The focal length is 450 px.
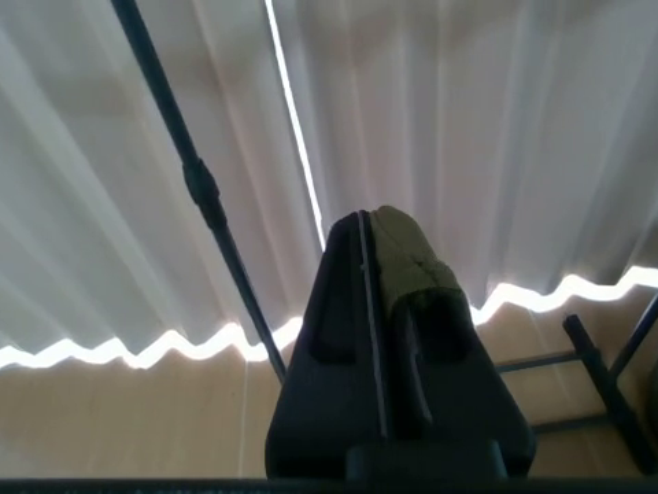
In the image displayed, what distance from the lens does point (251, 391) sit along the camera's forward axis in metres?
1.162

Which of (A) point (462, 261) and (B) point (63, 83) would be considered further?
(A) point (462, 261)

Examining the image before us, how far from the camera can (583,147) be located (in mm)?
852

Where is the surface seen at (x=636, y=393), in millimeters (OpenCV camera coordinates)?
(716, 340, 1002)

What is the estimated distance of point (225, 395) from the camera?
1164mm

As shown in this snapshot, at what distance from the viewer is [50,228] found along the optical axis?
952 mm

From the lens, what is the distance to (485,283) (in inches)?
44.26

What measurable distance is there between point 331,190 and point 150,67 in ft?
1.680

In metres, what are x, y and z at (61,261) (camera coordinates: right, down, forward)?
(-0.613, 0.033, 1.020)

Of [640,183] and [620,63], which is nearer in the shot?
[620,63]

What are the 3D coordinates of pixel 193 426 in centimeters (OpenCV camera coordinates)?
(-34.2, 45.4, 112.5)

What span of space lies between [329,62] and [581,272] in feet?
2.857

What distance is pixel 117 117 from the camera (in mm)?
773

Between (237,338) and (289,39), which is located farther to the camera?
(237,338)

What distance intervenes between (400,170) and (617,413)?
74.7 centimetres

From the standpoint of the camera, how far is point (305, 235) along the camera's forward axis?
0.964 metres

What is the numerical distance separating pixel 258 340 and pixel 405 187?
61.6cm

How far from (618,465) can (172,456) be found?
1.018 meters

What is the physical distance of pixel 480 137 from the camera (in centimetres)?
82.9

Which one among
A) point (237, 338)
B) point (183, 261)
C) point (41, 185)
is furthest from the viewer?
point (237, 338)

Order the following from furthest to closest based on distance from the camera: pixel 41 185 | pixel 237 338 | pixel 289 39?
1. pixel 237 338
2. pixel 41 185
3. pixel 289 39

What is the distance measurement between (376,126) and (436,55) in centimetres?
15.7

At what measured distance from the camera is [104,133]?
0.792 m
